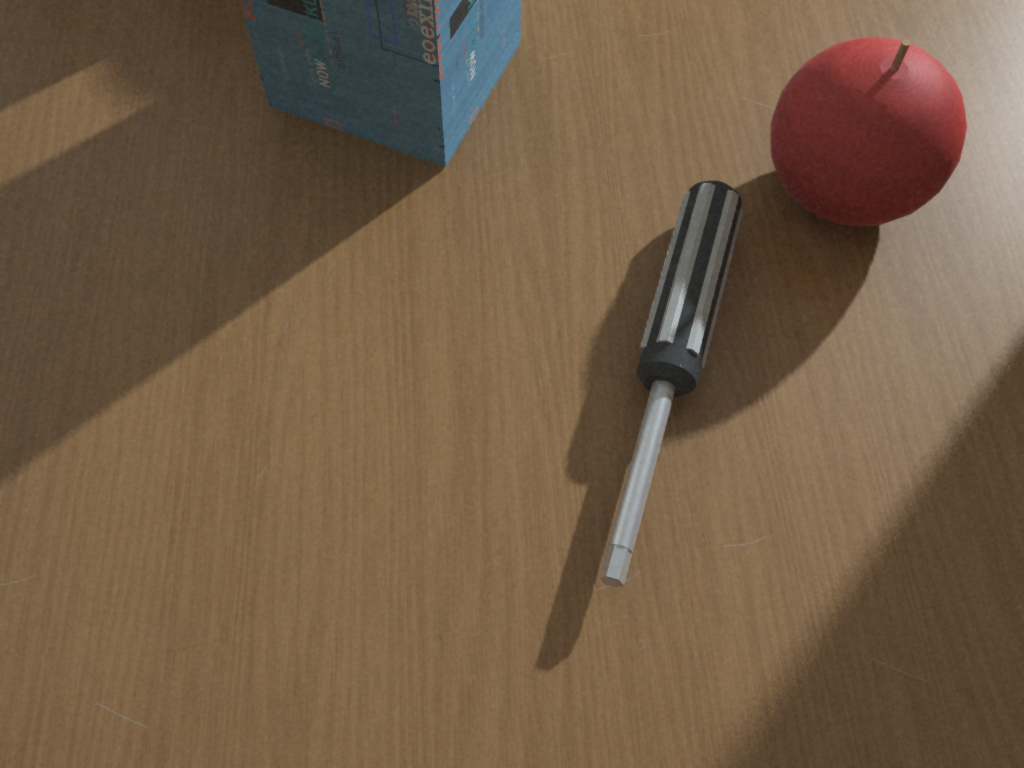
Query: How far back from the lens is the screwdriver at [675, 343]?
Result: 304 mm
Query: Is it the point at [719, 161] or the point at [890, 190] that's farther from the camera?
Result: the point at [719, 161]
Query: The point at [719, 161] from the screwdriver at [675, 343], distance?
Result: 94 mm
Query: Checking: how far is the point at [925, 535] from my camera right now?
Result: 295 mm
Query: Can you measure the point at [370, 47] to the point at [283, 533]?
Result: 156 mm
